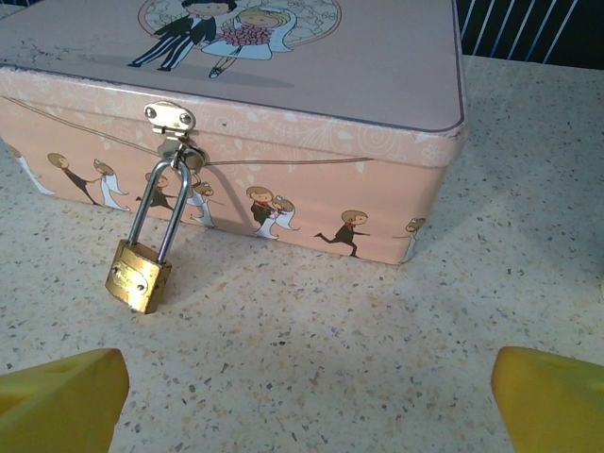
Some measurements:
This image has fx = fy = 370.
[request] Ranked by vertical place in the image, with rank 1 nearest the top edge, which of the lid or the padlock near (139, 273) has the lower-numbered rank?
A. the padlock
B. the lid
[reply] B
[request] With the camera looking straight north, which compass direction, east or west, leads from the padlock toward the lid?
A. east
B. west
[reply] A
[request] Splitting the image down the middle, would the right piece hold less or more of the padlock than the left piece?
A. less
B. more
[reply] A
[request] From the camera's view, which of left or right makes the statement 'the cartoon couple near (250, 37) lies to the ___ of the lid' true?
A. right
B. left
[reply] B
